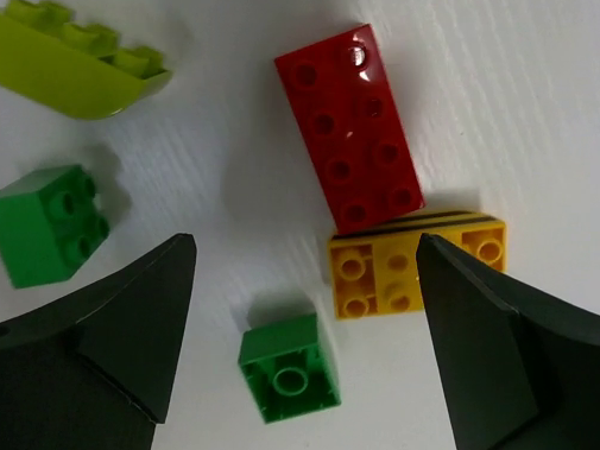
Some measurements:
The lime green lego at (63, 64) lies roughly 3.5 inches from the fingertips.
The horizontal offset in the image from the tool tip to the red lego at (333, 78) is 0.4 inches to the right.
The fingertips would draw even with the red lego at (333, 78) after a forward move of 1.4 inches.
